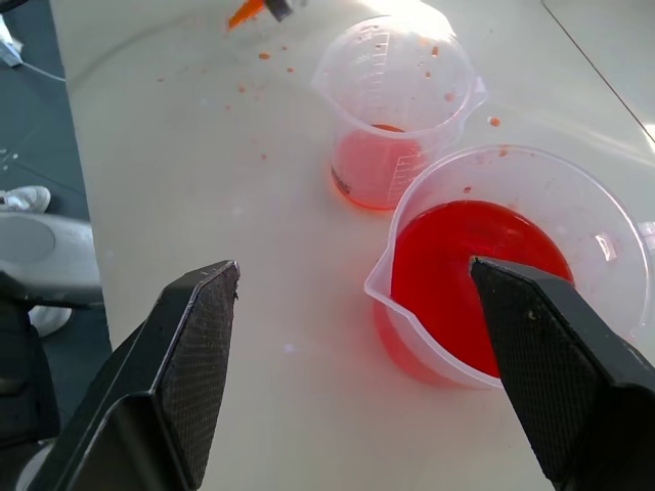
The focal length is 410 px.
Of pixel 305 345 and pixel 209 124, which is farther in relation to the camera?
pixel 209 124

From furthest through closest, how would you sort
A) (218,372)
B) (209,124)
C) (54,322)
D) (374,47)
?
1. (54,322)
2. (209,124)
3. (374,47)
4. (218,372)

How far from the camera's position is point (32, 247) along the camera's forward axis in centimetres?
39.3

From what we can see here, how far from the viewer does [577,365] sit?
6.2 centimetres

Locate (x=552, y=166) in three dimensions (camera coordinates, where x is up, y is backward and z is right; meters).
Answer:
(0.033, -0.165, 0.094)

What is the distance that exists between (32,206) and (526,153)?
129.1 centimetres

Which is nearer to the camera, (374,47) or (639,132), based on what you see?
(374,47)

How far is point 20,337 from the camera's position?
359 millimetres

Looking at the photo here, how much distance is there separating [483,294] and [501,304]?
0.44 inches

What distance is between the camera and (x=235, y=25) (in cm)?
31.8

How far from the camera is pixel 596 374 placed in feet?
0.191

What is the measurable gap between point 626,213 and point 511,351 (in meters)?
0.115

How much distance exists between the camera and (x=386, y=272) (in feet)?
0.481

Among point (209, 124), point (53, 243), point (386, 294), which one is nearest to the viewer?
point (386, 294)

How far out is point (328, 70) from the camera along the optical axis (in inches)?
8.20

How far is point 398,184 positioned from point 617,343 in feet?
0.597

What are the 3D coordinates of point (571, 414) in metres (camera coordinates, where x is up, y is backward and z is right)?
(-0.027, -0.063, 0.039)

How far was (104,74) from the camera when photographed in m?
0.301

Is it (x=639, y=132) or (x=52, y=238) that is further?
(x=52, y=238)

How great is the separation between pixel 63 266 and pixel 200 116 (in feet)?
0.784

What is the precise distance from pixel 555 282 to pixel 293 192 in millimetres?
204

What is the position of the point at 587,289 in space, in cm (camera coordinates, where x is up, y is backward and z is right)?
(-1.9, -17.4, 11.5)

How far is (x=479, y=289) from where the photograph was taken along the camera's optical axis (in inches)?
3.97
